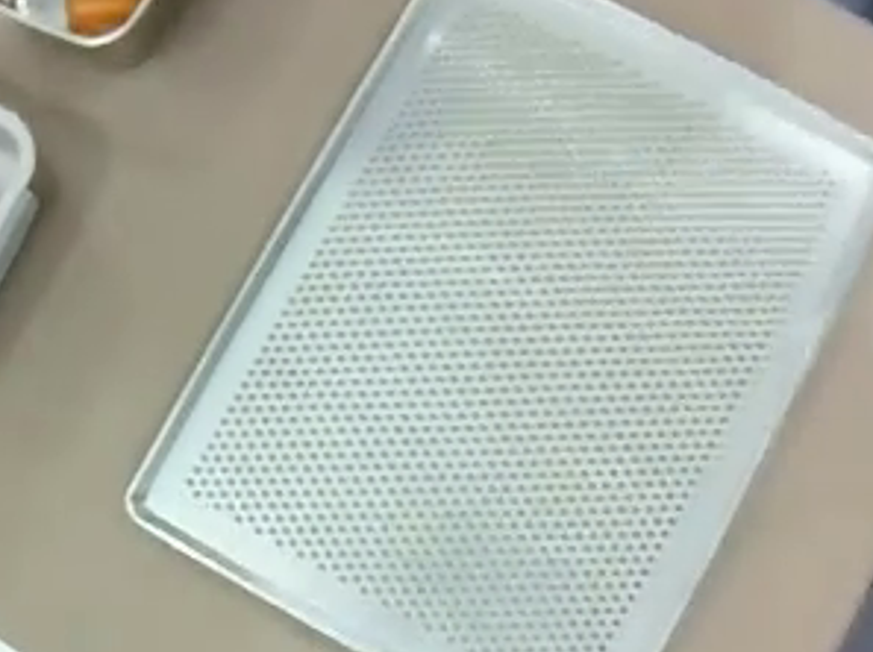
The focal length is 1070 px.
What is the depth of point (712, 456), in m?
0.58
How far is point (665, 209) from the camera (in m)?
0.60
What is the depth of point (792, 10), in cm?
60.8
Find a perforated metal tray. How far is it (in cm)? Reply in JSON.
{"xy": [486, 397], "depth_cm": 60.1}
